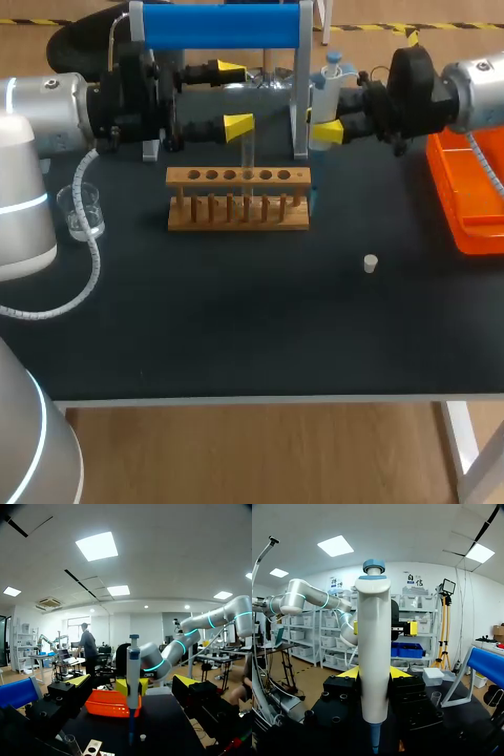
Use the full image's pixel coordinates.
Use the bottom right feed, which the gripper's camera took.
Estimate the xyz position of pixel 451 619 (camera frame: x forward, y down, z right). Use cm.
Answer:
(213.0, -23.3, 169.6)

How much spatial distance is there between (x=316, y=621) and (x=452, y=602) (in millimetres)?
3326

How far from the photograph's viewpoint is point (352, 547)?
5.843ft

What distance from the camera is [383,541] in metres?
1.606

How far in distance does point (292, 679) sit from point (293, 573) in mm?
3278

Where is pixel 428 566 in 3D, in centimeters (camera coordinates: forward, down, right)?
(216.7, -153.7, 124.7)

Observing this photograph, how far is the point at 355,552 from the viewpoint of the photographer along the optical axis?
196.4 centimetres

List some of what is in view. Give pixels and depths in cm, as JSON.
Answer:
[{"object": "pipette", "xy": [374, 651], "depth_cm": 7.7}]

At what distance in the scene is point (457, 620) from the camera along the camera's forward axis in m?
2.097

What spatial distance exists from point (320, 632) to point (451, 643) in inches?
116.85

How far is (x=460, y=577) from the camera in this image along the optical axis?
2006 mm

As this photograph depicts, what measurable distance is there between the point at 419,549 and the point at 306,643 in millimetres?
3308

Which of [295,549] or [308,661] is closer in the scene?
[295,549]

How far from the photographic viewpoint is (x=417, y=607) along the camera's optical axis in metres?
1.829

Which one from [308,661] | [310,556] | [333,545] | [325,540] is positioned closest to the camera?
[325,540]

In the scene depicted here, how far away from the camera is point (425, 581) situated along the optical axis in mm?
2211

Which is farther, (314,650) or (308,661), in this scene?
(308,661)

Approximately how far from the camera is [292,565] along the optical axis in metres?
2.017
